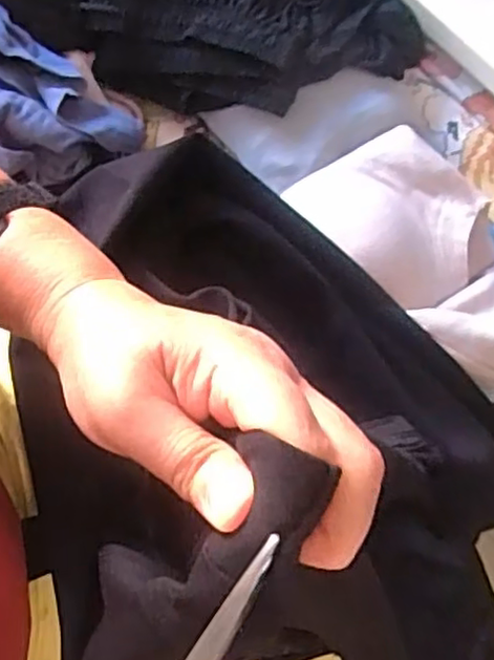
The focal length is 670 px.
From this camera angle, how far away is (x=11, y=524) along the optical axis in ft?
1.209

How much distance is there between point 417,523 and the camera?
43.9cm

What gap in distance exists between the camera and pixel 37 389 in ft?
1.376

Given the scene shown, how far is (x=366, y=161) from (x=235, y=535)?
0.443 m

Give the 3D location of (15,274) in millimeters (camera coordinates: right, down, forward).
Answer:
(-99, -25, 273)

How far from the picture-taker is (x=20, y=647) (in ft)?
1.213

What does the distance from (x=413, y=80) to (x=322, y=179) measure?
0.551 ft

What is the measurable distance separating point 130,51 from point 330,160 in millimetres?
206

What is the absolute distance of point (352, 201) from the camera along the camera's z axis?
583mm

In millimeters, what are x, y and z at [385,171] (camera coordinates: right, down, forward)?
(117, -142, 589)

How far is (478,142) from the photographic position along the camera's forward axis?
649 millimetres

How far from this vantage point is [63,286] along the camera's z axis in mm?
266

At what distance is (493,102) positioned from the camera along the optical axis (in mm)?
666

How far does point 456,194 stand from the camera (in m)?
0.599

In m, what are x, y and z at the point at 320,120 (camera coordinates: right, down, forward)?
(0.062, -0.187, 0.577)
